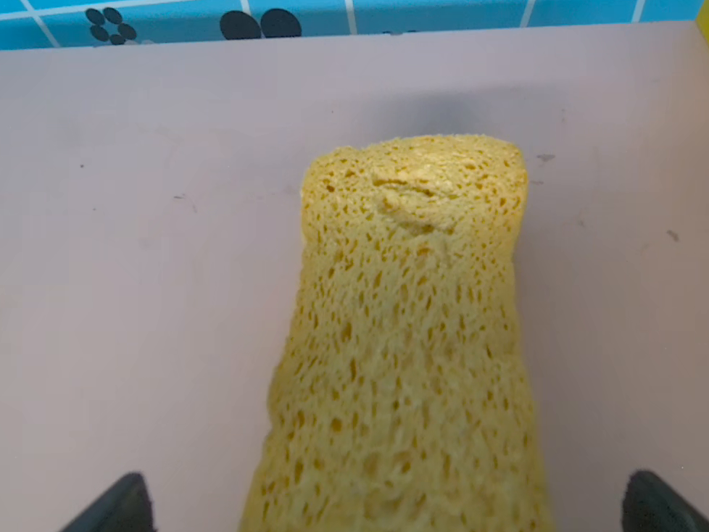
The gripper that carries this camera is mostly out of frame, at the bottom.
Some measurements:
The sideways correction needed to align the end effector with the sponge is 0.004 m right.
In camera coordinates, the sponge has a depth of 0.091 m.
